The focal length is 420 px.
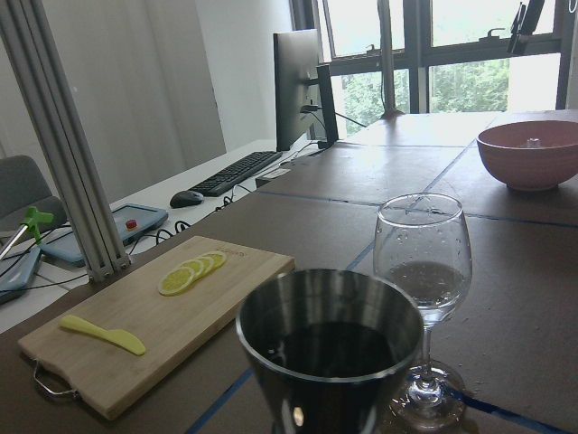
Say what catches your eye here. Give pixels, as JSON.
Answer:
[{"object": "clear stemmed glass", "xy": [424, 297]}, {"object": "jigger", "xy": [330, 348]}]

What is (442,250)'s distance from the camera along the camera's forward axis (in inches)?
12.13

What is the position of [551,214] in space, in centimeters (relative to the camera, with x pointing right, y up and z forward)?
(42.5, 0.7, 68.0)

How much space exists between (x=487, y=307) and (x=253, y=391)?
292 mm

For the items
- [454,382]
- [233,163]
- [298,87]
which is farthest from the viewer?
[233,163]

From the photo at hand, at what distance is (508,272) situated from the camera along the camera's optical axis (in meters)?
0.56

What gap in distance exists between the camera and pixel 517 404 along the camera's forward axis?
37.8cm

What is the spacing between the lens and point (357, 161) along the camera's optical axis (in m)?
1.11

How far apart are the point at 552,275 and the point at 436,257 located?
1.075 feet

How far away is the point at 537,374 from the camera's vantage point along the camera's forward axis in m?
0.40

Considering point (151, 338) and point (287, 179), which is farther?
point (287, 179)

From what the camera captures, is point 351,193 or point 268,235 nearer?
point 268,235

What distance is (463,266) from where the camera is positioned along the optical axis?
31.5cm

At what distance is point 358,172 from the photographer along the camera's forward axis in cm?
103.0

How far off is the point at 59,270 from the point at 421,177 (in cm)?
89.7

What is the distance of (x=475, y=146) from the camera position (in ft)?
3.47

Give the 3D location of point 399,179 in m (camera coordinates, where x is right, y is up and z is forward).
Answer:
(0.246, 0.089, 0.938)

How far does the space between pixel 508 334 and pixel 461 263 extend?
0.20 metres
